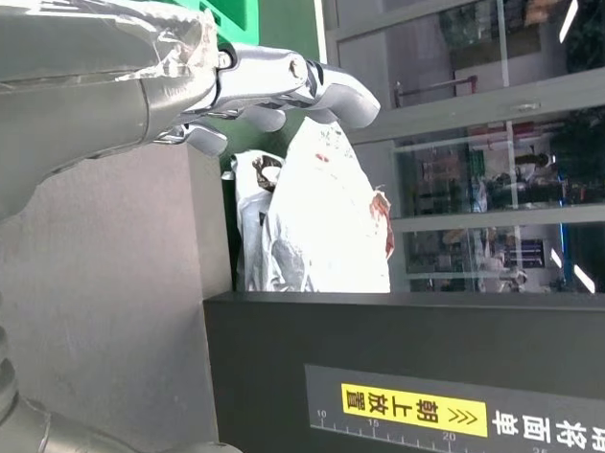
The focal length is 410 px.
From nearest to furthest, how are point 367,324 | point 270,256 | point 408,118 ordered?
1. point 367,324
2. point 270,256
3. point 408,118

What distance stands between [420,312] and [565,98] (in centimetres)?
194.5

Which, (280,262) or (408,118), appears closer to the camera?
(280,262)

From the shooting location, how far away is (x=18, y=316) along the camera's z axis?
0.192 m

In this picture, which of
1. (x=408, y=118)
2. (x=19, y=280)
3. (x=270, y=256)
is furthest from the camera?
(x=408, y=118)

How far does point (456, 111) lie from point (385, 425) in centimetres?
197.8

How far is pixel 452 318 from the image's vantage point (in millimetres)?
242

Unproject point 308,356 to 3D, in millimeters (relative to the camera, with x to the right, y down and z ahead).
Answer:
(3, 89, 285)

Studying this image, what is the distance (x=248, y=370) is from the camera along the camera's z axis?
0.309 m

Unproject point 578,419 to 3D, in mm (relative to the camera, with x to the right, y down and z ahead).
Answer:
(138, 97, 218)

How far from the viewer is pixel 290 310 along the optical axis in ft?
0.951

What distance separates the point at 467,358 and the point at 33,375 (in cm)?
23.1

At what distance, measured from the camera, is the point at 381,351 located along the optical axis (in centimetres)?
26.1

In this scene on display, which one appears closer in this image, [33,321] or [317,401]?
[33,321]

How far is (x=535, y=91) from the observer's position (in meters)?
1.841

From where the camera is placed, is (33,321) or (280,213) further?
(280,213)

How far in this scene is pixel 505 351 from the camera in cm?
23.0

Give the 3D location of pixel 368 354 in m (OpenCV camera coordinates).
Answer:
(0.041, 0.081, 0.265)

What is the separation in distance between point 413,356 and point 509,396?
0.052 m

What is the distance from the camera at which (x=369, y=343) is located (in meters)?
0.264

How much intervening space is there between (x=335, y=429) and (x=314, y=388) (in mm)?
30

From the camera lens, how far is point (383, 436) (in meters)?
0.264
